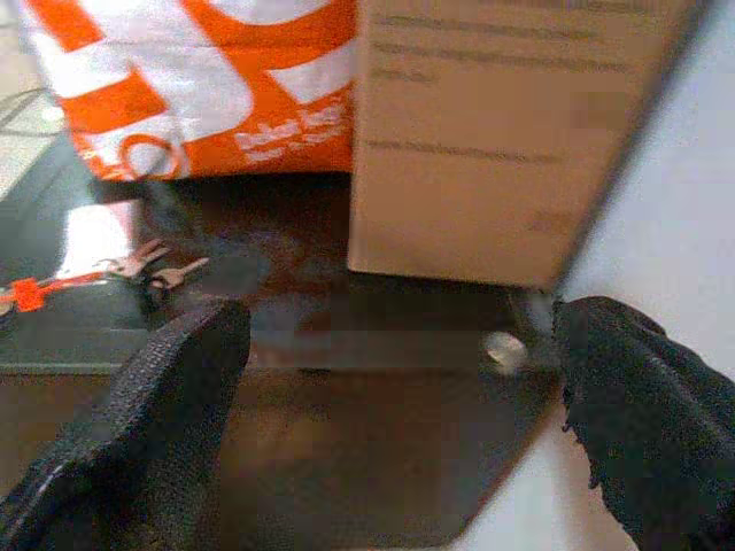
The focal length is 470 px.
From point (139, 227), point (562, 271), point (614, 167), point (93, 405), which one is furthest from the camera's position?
point (139, 227)

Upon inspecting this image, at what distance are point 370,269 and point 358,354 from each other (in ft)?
0.25

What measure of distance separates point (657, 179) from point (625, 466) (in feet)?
0.88

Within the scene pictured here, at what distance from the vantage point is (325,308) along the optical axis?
0.37 m

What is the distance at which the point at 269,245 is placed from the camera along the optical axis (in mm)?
415

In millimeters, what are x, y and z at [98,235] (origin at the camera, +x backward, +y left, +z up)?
(-415, 239, 30)

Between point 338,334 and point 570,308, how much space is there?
265mm

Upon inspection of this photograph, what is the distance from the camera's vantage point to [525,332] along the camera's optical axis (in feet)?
1.17

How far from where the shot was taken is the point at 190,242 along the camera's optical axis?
41.3 centimetres

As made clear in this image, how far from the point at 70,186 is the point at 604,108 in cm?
47.8

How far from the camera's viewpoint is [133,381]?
67 mm

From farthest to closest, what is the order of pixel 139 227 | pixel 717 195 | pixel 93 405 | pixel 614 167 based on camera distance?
pixel 139 227, pixel 614 167, pixel 717 195, pixel 93 405

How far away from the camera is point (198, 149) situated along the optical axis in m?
0.43

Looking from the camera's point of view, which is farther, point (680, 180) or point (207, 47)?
point (207, 47)

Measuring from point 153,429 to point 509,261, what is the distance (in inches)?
12.95

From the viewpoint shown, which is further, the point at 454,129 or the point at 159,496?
the point at 454,129

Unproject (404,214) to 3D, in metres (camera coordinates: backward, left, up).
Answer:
(-0.339, -0.028, 0.040)

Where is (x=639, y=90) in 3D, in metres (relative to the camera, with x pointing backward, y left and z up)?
(-0.261, -0.154, 0.101)

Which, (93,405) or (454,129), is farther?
(454,129)

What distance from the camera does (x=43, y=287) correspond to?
369 mm

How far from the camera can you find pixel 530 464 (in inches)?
17.81

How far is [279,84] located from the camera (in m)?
0.39
